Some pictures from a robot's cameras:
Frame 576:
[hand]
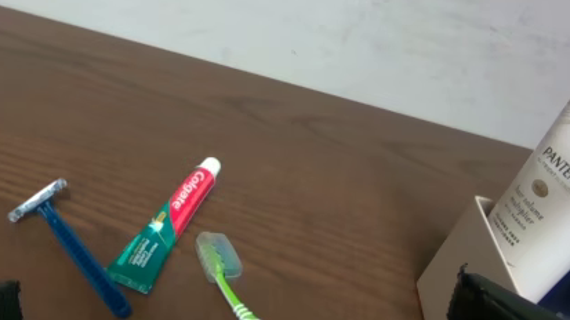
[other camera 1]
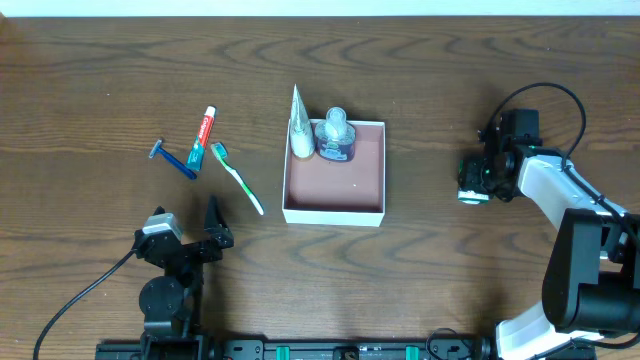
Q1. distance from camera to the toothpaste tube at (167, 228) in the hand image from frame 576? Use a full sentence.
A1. The image puts the toothpaste tube at (167, 228) in the hand image from frame 576 at a depth of 0.316 m.

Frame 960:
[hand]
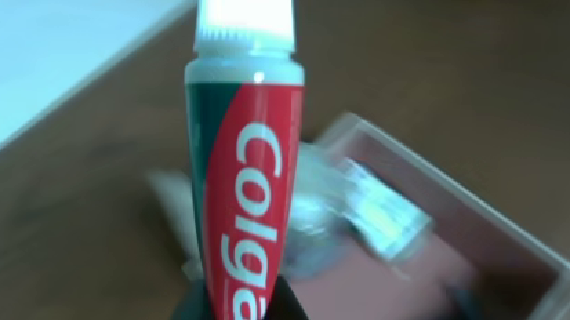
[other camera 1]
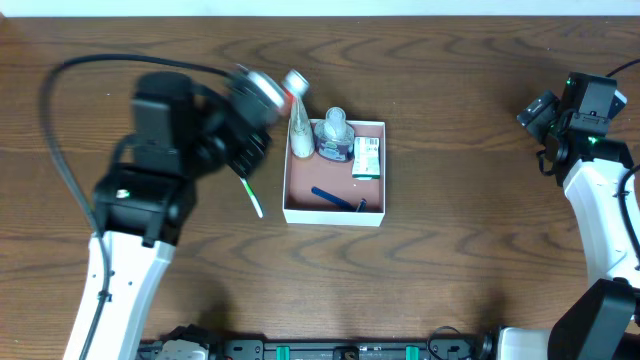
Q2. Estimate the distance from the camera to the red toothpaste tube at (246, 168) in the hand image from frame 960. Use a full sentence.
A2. Measured from the camera, the red toothpaste tube at (246, 168) in the hand image from frame 960 is 0.070 m away.

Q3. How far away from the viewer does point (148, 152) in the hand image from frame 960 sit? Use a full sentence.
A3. The distance from the camera to point (148, 152) in the hand image from frame 960 is 0.493 m.

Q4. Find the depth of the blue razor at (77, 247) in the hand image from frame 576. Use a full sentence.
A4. The blue razor at (77, 247) in the hand image from frame 576 sits 0.286 m from the camera.

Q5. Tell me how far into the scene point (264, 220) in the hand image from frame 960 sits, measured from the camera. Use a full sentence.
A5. Measured from the camera, point (264, 220) in the hand image from frame 960 is 0.072 m away.

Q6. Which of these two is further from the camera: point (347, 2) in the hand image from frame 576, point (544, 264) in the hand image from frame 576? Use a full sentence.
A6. Of point (347, 2) in the hand image from frame 576 and point (544, 264) in the hand image from frame 576, the one with the larger depth is point (347, 2) in the hand image from frame 576.

